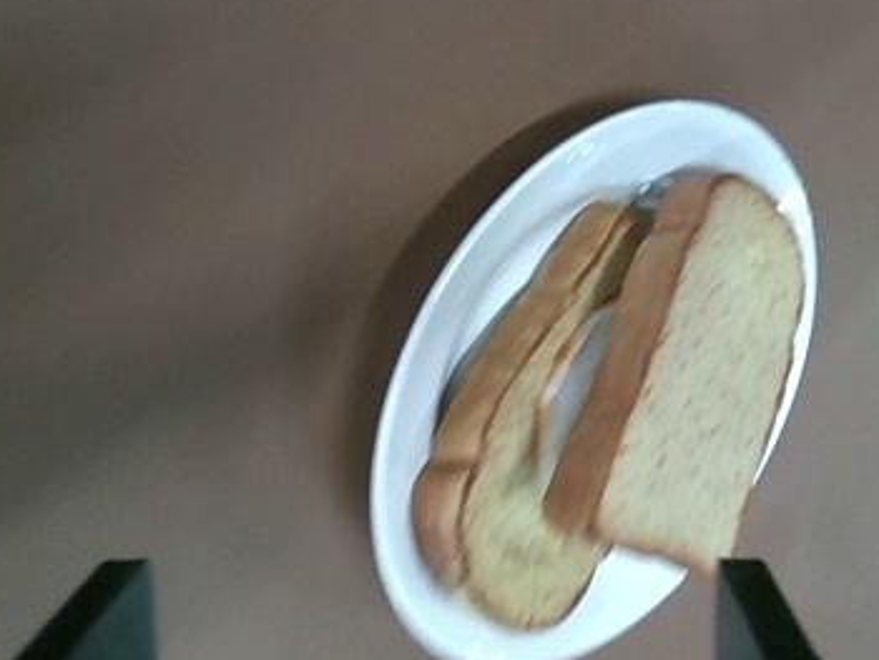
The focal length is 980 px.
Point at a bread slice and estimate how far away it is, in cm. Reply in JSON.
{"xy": [659, 460], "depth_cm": 32.6}
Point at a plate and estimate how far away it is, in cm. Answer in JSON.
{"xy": [649, 141], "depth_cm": 34.0}
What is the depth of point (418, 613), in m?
0.325
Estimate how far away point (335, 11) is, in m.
0.278
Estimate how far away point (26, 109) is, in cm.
23.3
